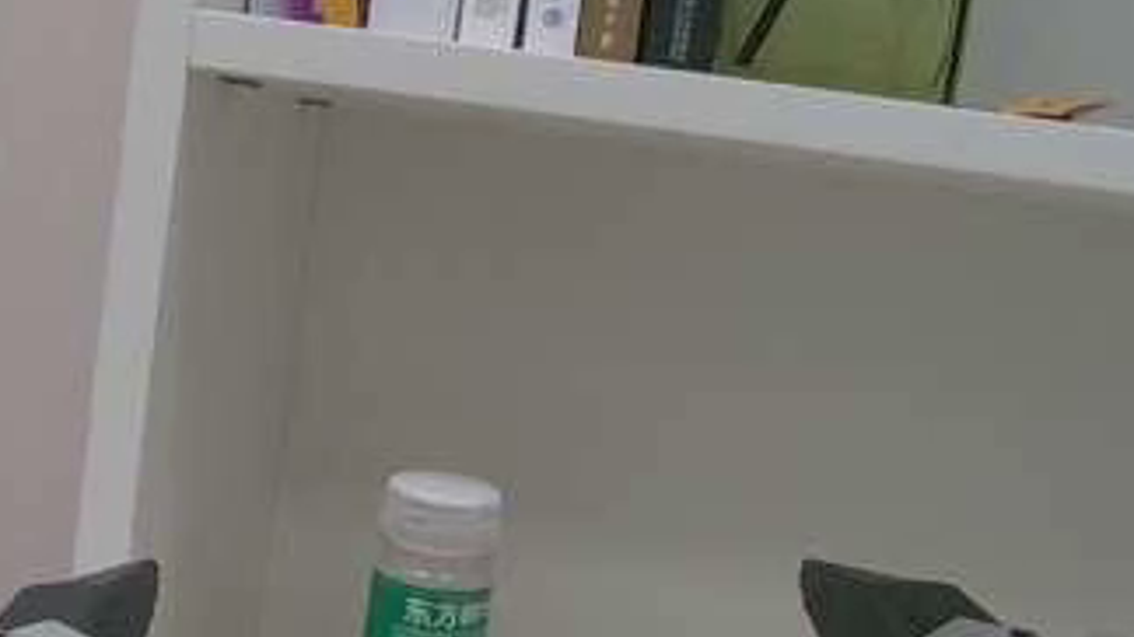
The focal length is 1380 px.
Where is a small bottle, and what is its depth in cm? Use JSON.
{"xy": [425, 628], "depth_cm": 44.0}
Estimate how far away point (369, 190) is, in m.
0.65
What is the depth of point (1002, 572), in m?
0.63
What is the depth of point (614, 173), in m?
0.64
